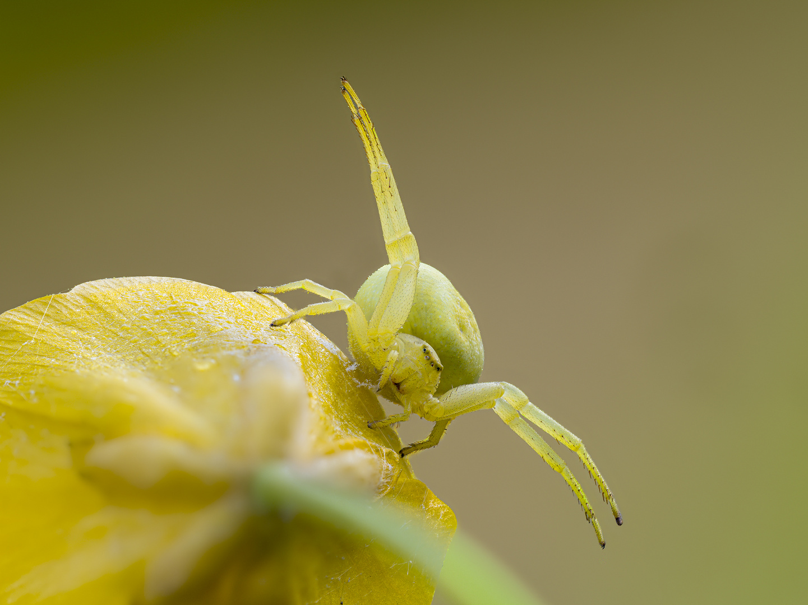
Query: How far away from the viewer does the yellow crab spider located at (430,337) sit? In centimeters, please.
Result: about 2.9 centimeters
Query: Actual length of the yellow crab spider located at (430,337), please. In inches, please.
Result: about 0.8 inches
